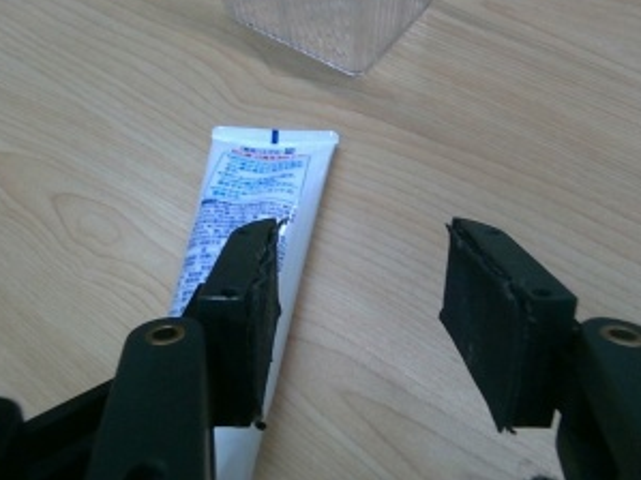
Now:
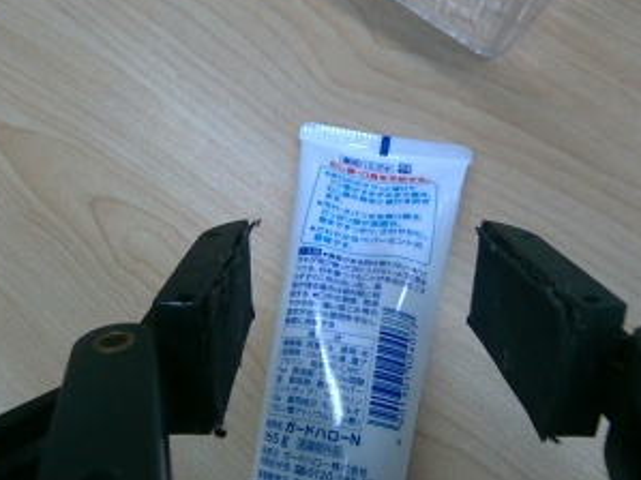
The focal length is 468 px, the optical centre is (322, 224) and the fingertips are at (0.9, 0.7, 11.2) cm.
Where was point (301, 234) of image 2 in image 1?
[203, 192]
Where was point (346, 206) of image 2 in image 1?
[240, 175]
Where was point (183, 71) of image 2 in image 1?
[128, 104]
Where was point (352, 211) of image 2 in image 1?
[245, 177]
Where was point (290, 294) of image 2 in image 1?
[192, 230]
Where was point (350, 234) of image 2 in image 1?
[241, 191]
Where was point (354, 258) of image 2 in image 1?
[241, 203]
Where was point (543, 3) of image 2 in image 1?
[393, 38]
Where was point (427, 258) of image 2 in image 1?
[296, 200]
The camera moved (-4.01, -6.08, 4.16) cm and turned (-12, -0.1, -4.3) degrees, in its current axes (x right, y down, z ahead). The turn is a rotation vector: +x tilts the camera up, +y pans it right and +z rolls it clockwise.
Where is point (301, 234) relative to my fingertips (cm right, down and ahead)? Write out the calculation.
Same point in image 1: (203, 192)
Lens distortion: small
Without the rotation = (203, 192) rotated by (12, 0.1, 4.3) degrees = (206, 81)
Parallax in y = 81 - 234 = -153 px
Pixels from centre = 81 - 224 = -143 px
Depth = (focal length × move down - pixels from centre × move ahead) / parallax = (468 × (-6.08) - (-143) × 4.16) / (-153) = (-2845.44 - (-594.88)) / (-153) = -2250.56 / (-153) = 14.7 cm
Right of the camera = (x - centre x) × depth / focal length = (301 - 322) × 14.7 / 468 = -0.7 cm
Down from the camera = (y - centre y) × depth / focal length = (234 - 224) × 14.7 / 468 = 0.3 cm
Offset = (right, down, depth) - fingertips = (-0.7, 0.3, 14.7) - (0.9, 0.7, 11.2) = (-1.6, -0.4, 3.5) cm
Between the fingers? no
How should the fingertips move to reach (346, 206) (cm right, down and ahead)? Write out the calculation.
Same point in image 1: (240, 175)
Lens distortion: small
Without the rotation = (240, 175) rotated by (12, 0.1, 4.3) degrees = (245, 66)
Parallax in y = 66 - 206 = -140 px
Pixels from centre = 66 - 224 = -158 px
Depth = (focal length × move down - pixels from centre × move ahead) / parallax = (468 × (-6.08) - (-158) × 4.16) / (-140) = (-2845.44 - (-657.28)) / (-140) = -2188.16 / (-140) = 15.6 cm
Right of the camera = (x - centre x) × depth / focal length = (346 - 322) × 15.6 / 468 = 0.8 cm
Down from the camera = (y - centre y) × depth / focal length = (206 - 224) × 15.6 / 468 = -0.6 cm
Offset = (right, down, depth) - fingertips = (0.8, -0.6, 15.6) - (0.9, 0.7, 11.2) = (-0.1, -1.3, 4.4) cm
Between the fingers? no
